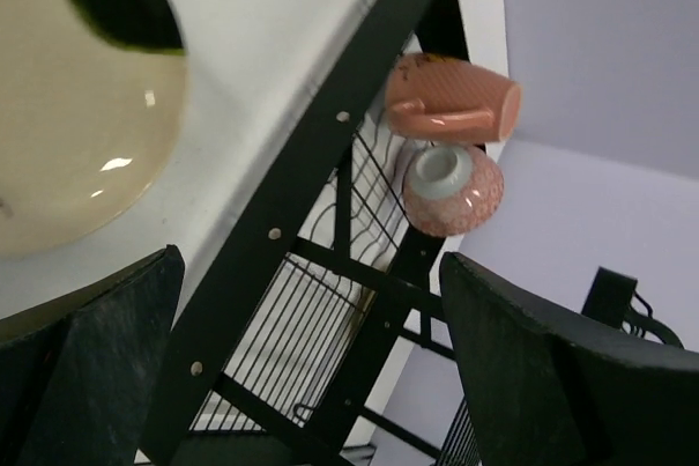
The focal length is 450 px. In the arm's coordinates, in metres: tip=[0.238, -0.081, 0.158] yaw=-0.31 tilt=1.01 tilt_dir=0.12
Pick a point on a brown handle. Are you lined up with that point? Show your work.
Brown handle: pixel (410, 120)
Where the gripper would land if it went straight down: (73, 152)
Error right in the picture: about 0.235 m
Error up in the picture: about -0.034 m (measured parallel to the ground, though from here the point appears above the landing spot)
Picture right, in the arm's axes = (cos(yaw), sin(yaw)) = (cos(-0.31), sin(-0.31)) = (0.952, -0.305)
Picture up, in the arm's axes = (-sin(yaw), cos(yaw)) = (0.305, 0.952)
Move = error right * picture right + error up * picture up = 0.235 * (0.952, -0.305) + (-0.034) * (0.305, 0.952) = (0.213, -0.104) m
New position = tip + move = (0.238, -0.081) + (0.213, -0.104) = (0.451, -0.185) m
Distance to move = sqrt(0.213^2 + (-0.104)^2) = 0.237 m
Lined up (within 0.02 m)? 0.237 >= 0.02, so no
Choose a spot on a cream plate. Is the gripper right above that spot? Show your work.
Cream plate: pixel (71, 123)
Where the gripper would land if it went straight down: (73, 152)
Error right in the picture: about 0.003 m
Error up in the picture: about 0.015 m
Picture right, in the arm's axes = (cos(yaw), sin(yaw)) = (cos(-0.31), sin(-0.31)) = (0.952, -0.305)
Picture up, in the arm's axes = (-sin(yaw), cos(yaw)) = (0.305, 0.952)
Move = error right * picture right + error up * picture up = 0.003 * (0.952, -0.305) + 0.015 * (0.305, 0.952) = (0.007, 0.013) m
New position = tip + move = (0.238, -0.081) + (0.007, 0.013) = (0.245, -0.068) m
Distance to move = sqrt(0.007^2 + 0.013^2) = 0.015 m
Lined up (within 0.02 m)? 0.015 < 0.02, so yes
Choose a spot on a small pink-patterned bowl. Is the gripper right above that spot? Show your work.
Small pink-patterned bowl: pixel (453, 184)
Where the gripper would land if it went straight down: (73, 152)
Error right in the picture: about 0.323 m
Error up in the picture: about -0.124 m
Picture right, in the arm's axes = (cos(yaw), sin(yaw)) = (cos(-0.31), sin(-0.31)) = (0.952, -0.305)
Picture up, in the arm's axes = (-sin(yaw), cos(yaw)) = (0.305, 0.952)
Move = error right * picture right + error up * picture up = 0.323 * (0.952, -0.305) + (-0.124) * (0.305, 0.952) = (0.270, -0.217) m
New position = tip + move = (0.238, -0.081) + (0.270, -0.217) = (0.508, -0.298) m
Distance to move = sqrt(0.270^2 + (-0.217)^2) = 0.346 m
Lined up (within 0.02 m)? 0.346 >= 0.02, so no
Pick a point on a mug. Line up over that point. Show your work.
Mug: pixel (448, 100)
Where the gripper would land if it went straight down: (73, 152)
Error right in the picture: about 0.273 m
Error up in the picture: about -0.023 m (measured parallel to the ground, though from here the point appears above the landing spot)
Picture right, in the arm's axes = (cos(yaw), sin(yaw)) = (cos(-0.31), sin(-0.31)) = (0.952, -0.305)
Picture up, in the arm's axes = (-sin(yaw), cos(yaw)) = (0.305, 0.952)
Move = error right * picture right + error up * picture up = 0.273 * (0.952, -0.305) + (-0.023) * (0.305, 0.952) = (0.253, -0.105) m
New position = tip + move = (0.238, -0.081) + (0.253, -0.105) = (0.491, -0.186) m
Distance to move = sqrt(0.253^2 + (-0.105)^2) = 0.274 m
Lined up already (within 0.02 m)? 0.274 >= 0.02, so no
